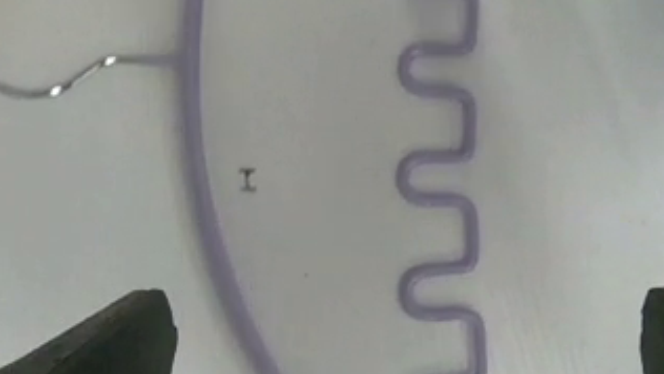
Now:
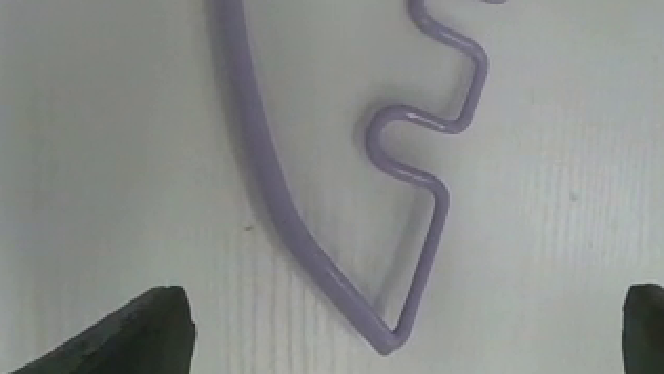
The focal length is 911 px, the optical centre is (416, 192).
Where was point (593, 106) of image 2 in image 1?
[593, 315]
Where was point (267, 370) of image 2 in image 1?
out of view
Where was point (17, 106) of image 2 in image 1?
out of view
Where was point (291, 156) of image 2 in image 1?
out of view
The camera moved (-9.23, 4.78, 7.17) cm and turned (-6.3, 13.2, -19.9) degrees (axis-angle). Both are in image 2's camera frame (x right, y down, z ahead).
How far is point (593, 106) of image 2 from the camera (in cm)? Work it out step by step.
In image 1: (593, 315)
Lens distortion: small
Corrected for the turn = (593, 315) rotated by (6.3, -13.2, 19.9) degrees = (350, 230)
Disparity in x = 350 − 593 = -243 px
Pixels from centre = 350 − 416 = -66 px
Depth = (focal length × move right − pixels from centre × move ahead) ÷ disparity = (911 × (-9.23) − (-66) × 7.17) ÷ (-243) = (-8408.53 − (-473.22)) ÷ (-243) = -7935.31 ÷ (-243) = 32.7 cm
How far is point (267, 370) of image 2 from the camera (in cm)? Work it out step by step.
In image 1: out of view, so can't triangulate
Estimated depth ≈ 28.0 cm
